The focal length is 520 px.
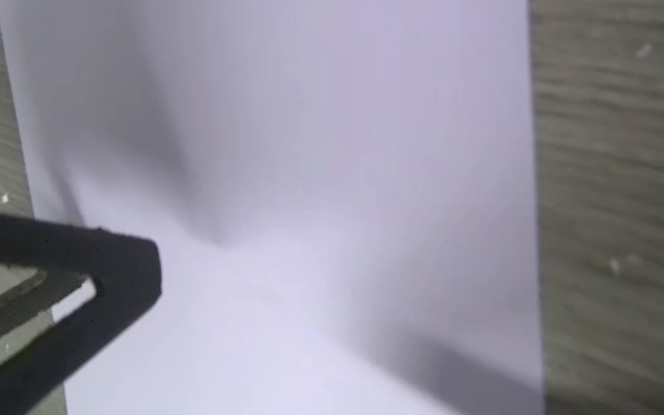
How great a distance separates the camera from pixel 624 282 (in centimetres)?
8.1

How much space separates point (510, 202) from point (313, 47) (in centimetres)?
5.2

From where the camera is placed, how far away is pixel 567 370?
8.9 cm

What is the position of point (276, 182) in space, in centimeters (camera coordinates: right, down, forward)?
(-1.3, -0.6, 12.6)

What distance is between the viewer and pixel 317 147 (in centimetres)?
11.6

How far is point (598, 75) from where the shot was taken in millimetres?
78

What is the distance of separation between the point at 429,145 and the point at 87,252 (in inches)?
3.11

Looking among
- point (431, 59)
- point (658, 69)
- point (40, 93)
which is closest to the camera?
point (658, 69)

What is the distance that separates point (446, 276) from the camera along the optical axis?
0.332 ft

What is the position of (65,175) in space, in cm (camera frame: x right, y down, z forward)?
(-9.3, -1.1, 19.0)

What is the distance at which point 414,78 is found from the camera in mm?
98

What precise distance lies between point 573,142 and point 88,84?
148 mm

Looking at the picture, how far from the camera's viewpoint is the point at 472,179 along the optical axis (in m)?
0.094

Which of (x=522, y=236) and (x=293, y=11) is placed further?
(x=293, y=11)

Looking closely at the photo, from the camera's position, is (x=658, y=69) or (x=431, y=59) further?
(x=431, y=59)

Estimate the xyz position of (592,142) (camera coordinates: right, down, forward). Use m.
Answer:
(0.042, -0.010, 0.080)

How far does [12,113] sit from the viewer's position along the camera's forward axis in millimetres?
207

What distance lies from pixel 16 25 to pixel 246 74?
0.117 meters

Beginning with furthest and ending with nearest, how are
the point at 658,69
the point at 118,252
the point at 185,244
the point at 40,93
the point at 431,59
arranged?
the point at 40,93, the point at 185,244, the point at 118,252, the point at 431,59, the point at 658,69

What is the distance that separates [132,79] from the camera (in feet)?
0.508

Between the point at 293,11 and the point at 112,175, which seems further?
the point at 112,175

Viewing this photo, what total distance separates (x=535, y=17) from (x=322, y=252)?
0.065 m

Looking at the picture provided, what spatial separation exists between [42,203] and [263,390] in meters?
0.119
